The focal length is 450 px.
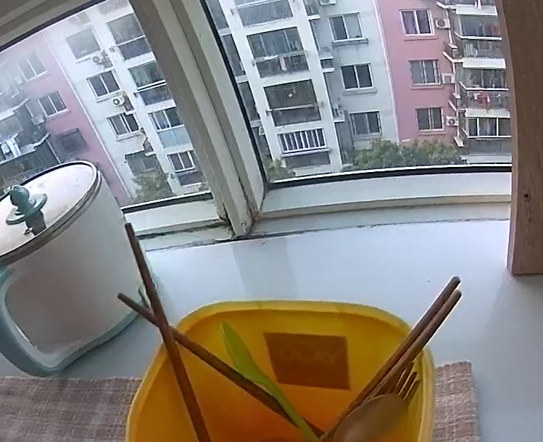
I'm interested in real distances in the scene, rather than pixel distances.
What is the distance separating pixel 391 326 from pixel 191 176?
40.8 cm

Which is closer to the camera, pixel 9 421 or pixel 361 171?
pixel 9 421

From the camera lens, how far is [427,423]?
17.0cm

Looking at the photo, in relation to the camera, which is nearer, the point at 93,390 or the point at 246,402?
the point at 246,402

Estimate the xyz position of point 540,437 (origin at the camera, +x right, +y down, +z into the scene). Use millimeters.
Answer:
(222, 142, 274)

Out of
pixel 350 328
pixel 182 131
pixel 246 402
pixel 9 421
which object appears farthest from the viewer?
pixel 182 131

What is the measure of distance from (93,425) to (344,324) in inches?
10.49

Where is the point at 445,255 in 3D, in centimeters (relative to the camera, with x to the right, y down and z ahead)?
(18.7, 2.6, 45.3)

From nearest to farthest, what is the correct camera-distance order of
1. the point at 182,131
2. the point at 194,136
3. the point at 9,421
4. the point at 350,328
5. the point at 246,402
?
the point at 350,328 → the point at 246,402 → the point at 9,421 → the point at 194,136 → the point at 182,131

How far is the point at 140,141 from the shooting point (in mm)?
550

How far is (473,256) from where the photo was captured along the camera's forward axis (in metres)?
0.447

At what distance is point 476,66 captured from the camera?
17.79 inches

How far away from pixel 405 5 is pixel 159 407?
0.445m

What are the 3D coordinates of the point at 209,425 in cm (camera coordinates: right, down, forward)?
(-3.7, 12.9, 26.1)

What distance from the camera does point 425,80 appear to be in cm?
47.1

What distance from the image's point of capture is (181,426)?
231 millimetres

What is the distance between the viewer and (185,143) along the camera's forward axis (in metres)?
0.548

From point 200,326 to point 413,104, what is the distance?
0.379 m

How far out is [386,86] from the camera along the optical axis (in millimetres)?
483

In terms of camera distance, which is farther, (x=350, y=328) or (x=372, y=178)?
(x=372, y=178)

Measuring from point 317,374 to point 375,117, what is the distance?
1.110 ft

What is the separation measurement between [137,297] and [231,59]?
28.3cm

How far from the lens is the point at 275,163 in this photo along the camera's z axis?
1.812 ft
